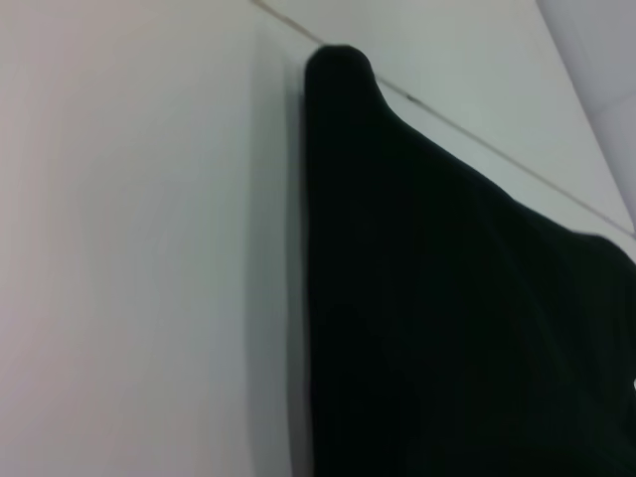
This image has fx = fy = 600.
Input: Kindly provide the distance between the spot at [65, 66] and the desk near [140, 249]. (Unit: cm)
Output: 6.4 cm
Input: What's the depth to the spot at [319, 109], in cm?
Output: 28.9 cm
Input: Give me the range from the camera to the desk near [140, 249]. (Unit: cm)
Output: 18.4 cm
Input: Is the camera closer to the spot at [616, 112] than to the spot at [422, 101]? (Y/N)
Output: N
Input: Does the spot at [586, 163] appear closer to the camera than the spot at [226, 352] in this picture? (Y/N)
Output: N
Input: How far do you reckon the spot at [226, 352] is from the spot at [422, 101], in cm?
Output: 26.7 cm
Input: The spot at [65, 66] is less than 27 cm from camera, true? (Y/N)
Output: Y
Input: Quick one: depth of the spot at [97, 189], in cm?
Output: 18.2 cm
